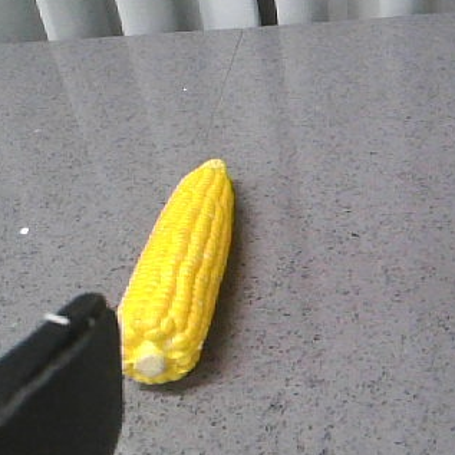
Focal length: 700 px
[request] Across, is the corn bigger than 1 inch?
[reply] Yes
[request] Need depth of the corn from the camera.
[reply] Approximately 14.1 inches
